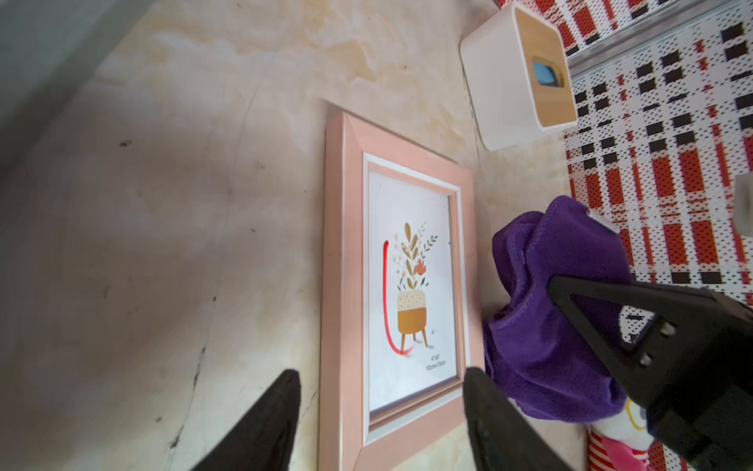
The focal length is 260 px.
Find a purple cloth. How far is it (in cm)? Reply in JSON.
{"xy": [545, 367], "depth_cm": 19.7}
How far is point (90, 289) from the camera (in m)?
0.10
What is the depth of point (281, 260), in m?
0.14
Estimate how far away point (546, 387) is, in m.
0.20
